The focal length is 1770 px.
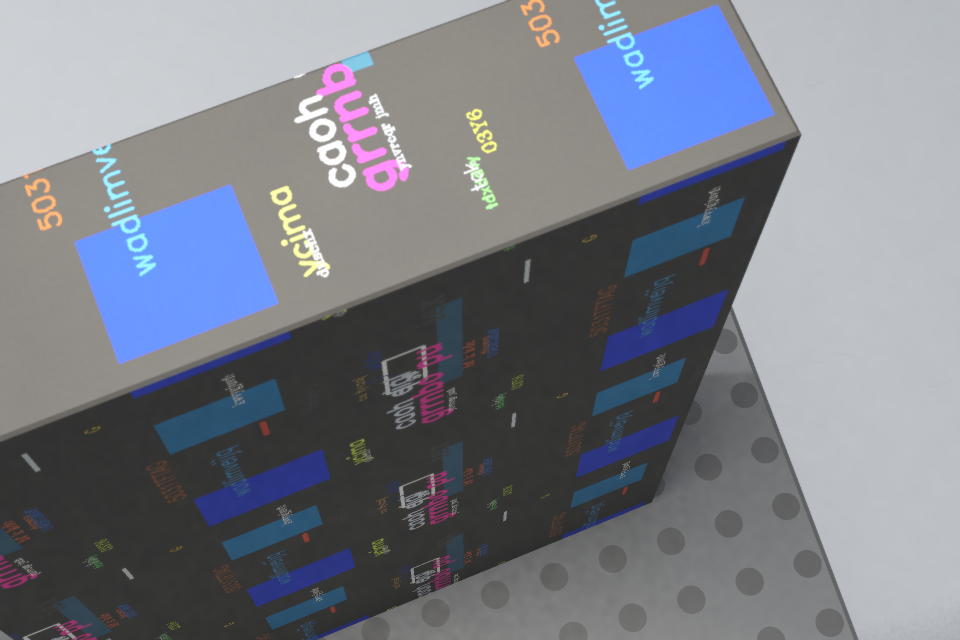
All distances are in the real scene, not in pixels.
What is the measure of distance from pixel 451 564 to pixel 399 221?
10.31 inches

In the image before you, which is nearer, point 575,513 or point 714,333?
point 714,333

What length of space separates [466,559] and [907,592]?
32.73 inches

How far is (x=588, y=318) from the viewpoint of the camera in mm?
395

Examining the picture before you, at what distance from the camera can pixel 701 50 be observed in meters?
0.348

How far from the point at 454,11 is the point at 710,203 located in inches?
46.02

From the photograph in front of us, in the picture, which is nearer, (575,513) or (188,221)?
(188,221)

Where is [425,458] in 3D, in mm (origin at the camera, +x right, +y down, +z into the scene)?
(-14, 35, 447)

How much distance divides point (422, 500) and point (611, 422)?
57mm

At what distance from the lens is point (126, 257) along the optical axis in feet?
1.090

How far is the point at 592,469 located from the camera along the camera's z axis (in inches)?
21.04

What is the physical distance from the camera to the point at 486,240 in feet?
1.096

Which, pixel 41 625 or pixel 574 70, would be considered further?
pixel 41 625

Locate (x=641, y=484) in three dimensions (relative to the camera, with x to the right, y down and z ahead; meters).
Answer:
(0.053, 0.054, 0.584)

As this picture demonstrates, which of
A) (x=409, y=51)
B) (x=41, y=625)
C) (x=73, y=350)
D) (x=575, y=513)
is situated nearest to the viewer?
(x=73, y=350)

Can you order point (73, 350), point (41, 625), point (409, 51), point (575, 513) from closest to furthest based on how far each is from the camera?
point (73, 350)
point (409, 51)
point (41, 625)
point (575, 513)

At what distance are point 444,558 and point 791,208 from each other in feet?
3.052

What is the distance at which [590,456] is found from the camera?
1.699 feet

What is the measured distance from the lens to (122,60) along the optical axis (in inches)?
58.35

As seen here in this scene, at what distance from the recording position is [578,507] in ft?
1.891

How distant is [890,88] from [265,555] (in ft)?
3.657

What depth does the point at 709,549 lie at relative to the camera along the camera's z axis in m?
0.614

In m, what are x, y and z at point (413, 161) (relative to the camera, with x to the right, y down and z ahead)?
(-0.013, -0.030, 0.340)
